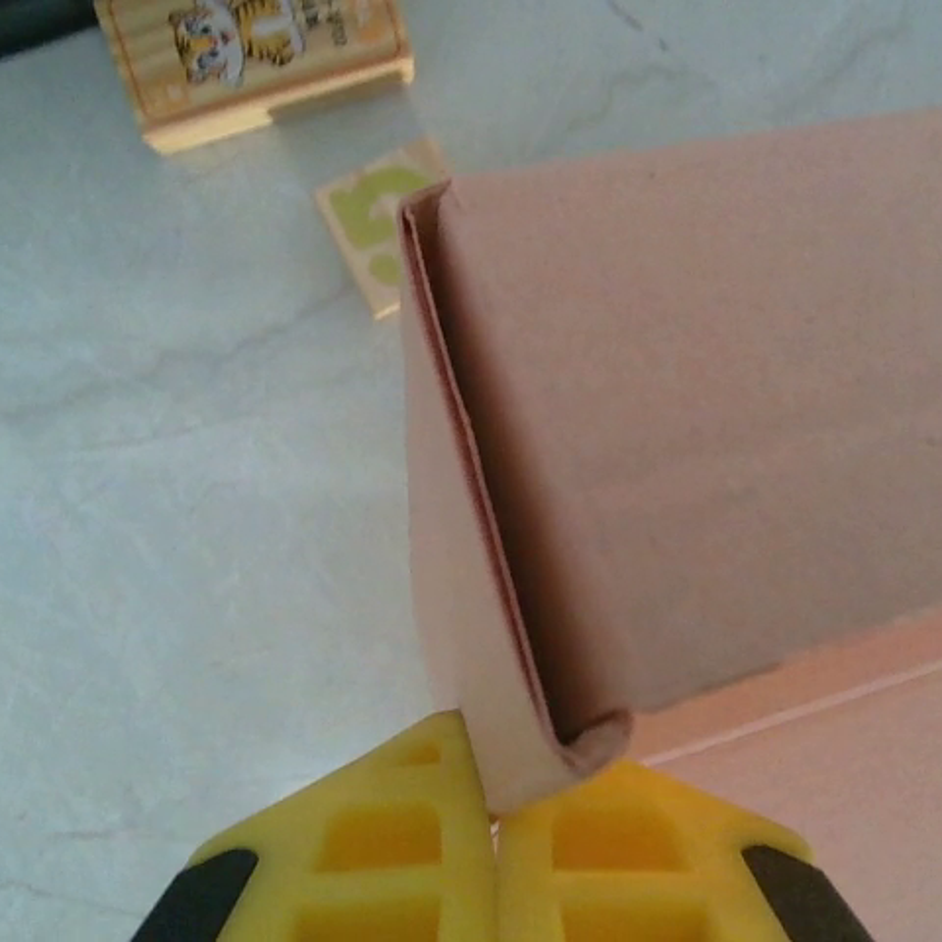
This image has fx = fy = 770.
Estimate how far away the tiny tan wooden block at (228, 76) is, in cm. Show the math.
Actual span ≈ 6.1 cm
Edges: (122, 76), (413, 76)
Span in the image = 413 − 122 = 291 px
Depth = focal length × actual span / span in the image = 770 × 6.1 / 291 = 16.1 cm
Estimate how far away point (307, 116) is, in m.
0.175
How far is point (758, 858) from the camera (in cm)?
6.1
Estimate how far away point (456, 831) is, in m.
0.066
